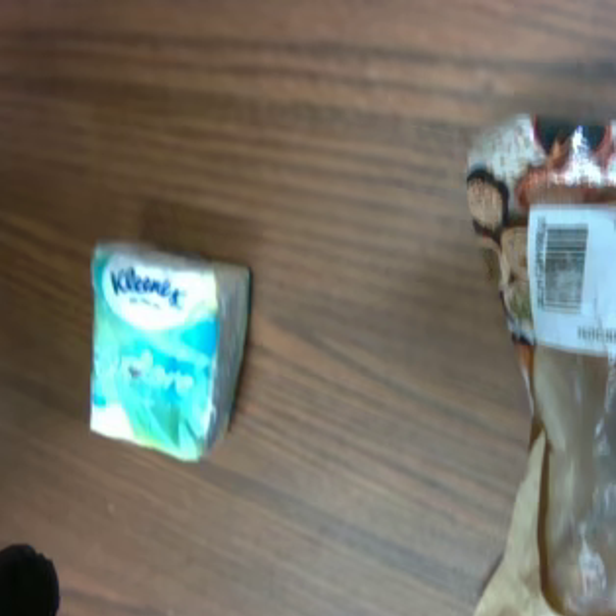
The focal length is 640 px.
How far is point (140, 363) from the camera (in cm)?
23.0
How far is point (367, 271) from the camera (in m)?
0.232
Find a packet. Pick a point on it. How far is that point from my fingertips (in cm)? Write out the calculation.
Where the fingertips would meet: pixel (381, 584), depth ≈ 9.5 cm
Packet: pixel (173, 297), depth ≈ 22.1 cm
Forward = object depth - fingertip depth = 22.1 - 9.5 = 12.6 cm
Right of the fingertips ≈ -7.3 cm
Down from the fingertips ≈ -5.3 cm
Distance = √(forward² + right² + down²) = √(12.6² + (-7.3)² + (-5.3)²) = 15.5 cm
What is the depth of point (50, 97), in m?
0.250
